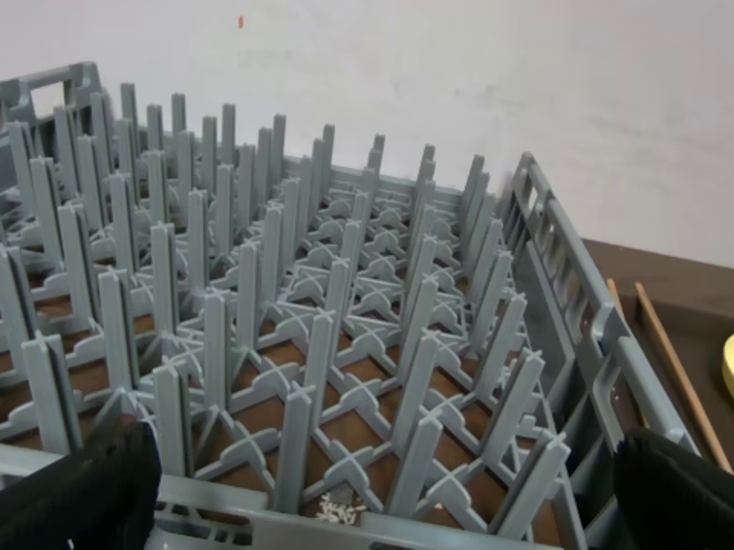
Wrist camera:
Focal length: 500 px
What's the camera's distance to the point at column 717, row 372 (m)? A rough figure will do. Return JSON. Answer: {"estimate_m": 0.41}
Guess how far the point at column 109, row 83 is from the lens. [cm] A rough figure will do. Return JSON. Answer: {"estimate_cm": 58}
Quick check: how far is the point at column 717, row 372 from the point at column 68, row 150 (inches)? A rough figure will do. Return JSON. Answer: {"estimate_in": 24}
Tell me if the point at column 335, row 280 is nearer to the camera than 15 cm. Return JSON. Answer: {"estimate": false}
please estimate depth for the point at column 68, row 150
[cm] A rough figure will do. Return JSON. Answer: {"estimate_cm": 48}
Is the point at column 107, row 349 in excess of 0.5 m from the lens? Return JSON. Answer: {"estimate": false}
